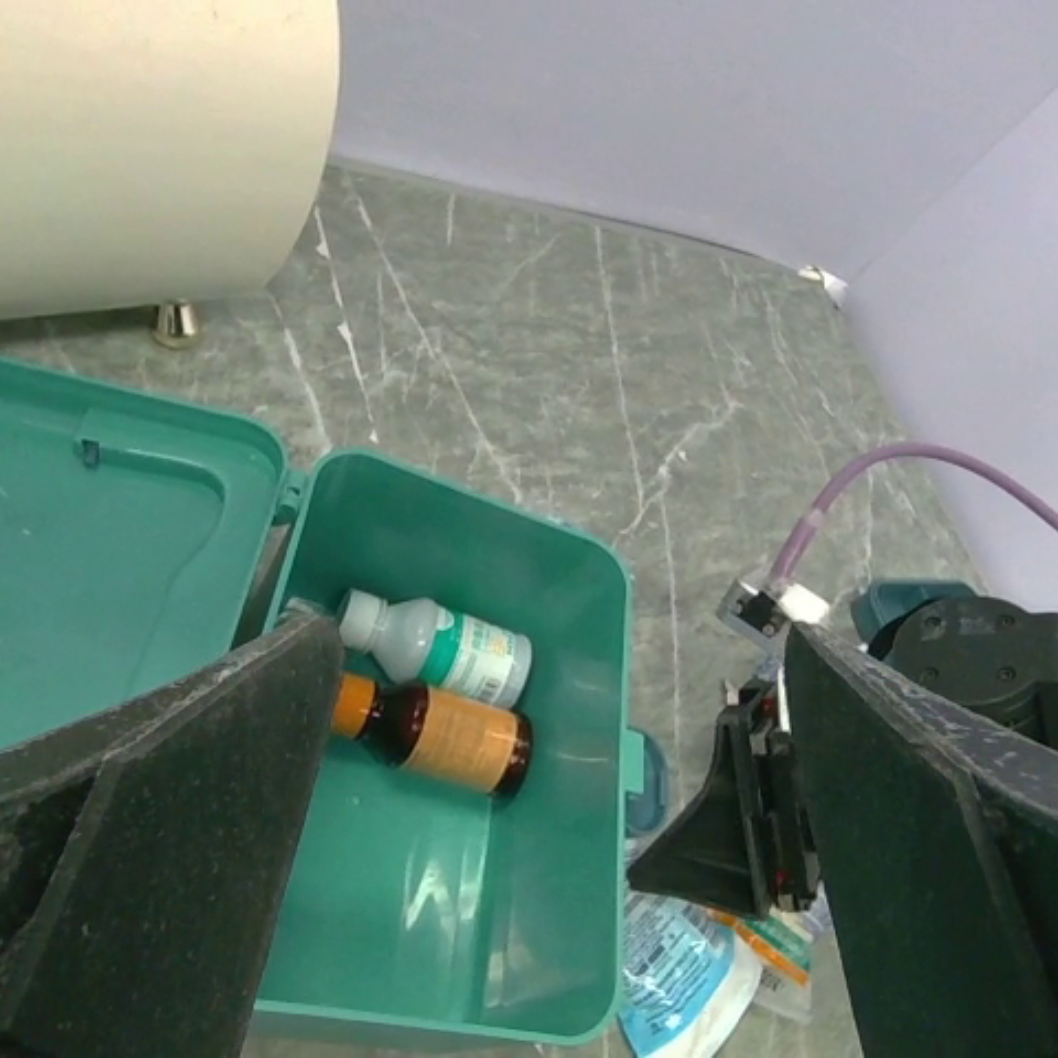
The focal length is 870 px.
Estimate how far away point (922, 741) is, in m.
0.089
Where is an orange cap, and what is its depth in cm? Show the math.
Pixel: (358, 693)
Opposite edges: (346, 737), (361, 677)
Size in pixels = √((361 − 346)² + (737 − 677)²) = 62 px
Actual size ≈ 2.8 cm
Distance = focal length × actual size ÷ size in pixels = 870 × 2.8 ÷ 62 = 39.3 cm
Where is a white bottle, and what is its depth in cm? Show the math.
Pixel: (430, 644)
Opposite edges: (425, 682), (442, 609)
Size in pixels = √((442 − 425)² + (682 − 609)²) = 75 px
Actual size ≈ 3.8 cm
Distance = focal length × actual size ÷ size in pixels = 870 × 3.8 ÷ 75 = 44.1 cm
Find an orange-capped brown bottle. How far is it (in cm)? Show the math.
Pixel: (435, 732)
Opposite edges: (421, 771), (444, 691)
Size in pixels = √((444 − 421)² + (771 − 691)²) = 83 px
Actual size ≈ 3.9 cm
Distance = focal length × actual size ÷ size in pixels = 870 × 3.9 ÷ 83 = 40.9 cm
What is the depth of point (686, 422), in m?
0.718
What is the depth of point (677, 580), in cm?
61.8
